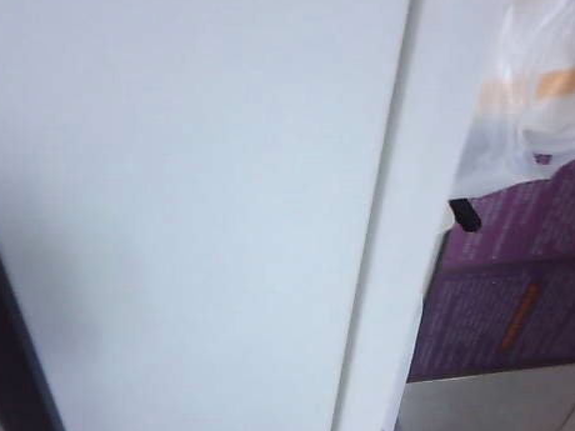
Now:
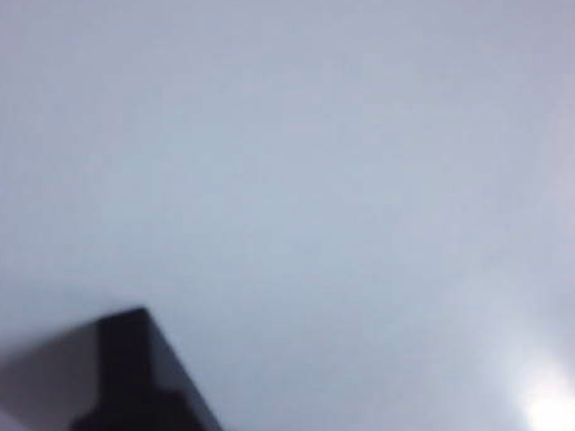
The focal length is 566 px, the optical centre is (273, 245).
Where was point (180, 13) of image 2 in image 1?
out of view
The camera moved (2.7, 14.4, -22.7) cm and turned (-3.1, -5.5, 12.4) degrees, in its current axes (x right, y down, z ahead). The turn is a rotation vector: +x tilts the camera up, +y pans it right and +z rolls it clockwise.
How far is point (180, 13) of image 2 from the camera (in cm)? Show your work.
Same point in image 1: out of view, so can't triangulate
Depth ~ 5.1 cm
